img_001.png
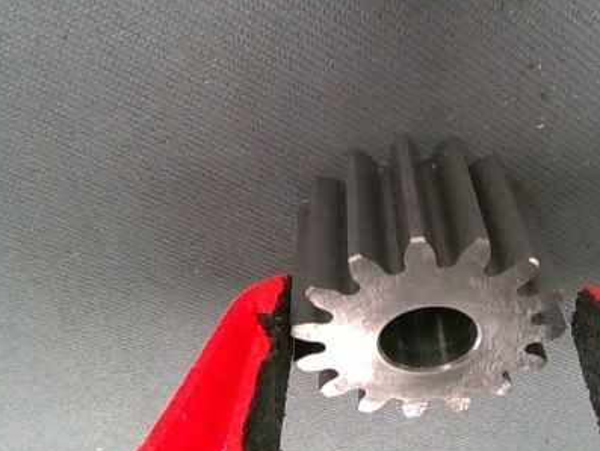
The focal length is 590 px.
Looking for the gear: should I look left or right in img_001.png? right
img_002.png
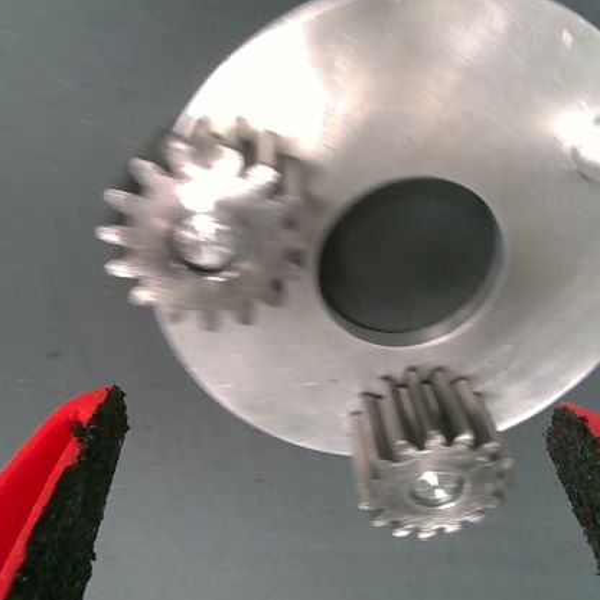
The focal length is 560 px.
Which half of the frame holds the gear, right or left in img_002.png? right
